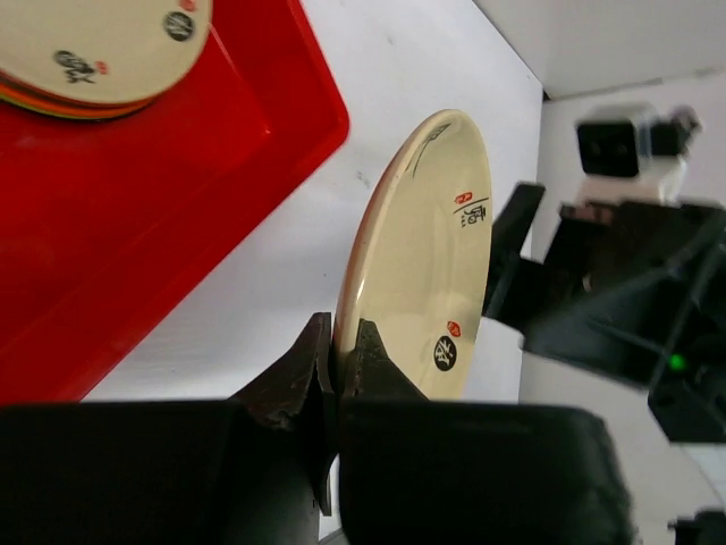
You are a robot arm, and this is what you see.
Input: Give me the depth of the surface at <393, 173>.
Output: 0.132 metres, roughly.
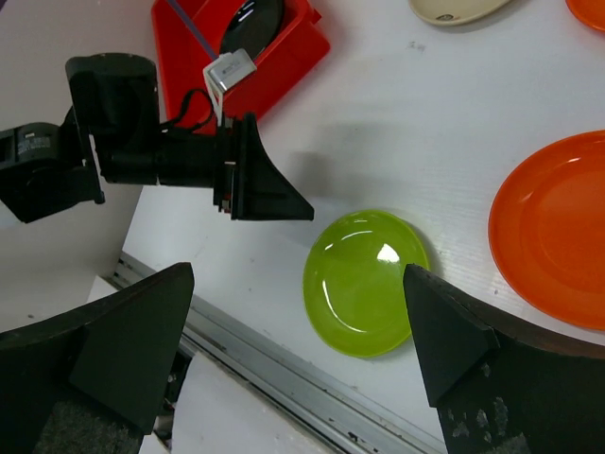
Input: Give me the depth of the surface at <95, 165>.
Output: 0.324 metres, roughly.
